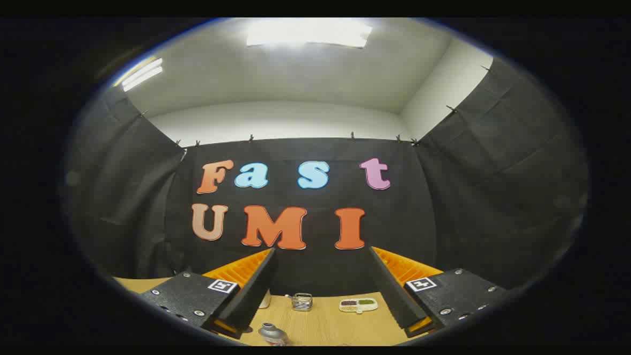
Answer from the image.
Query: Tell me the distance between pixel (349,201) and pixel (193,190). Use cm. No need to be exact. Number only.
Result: 110
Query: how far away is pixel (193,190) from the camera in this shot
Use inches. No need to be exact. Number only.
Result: 42
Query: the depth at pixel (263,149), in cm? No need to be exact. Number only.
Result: 124
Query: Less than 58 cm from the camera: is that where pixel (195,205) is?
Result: No.
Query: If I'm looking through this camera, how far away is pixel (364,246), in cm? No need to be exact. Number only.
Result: 91
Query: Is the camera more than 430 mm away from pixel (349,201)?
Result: Yes.
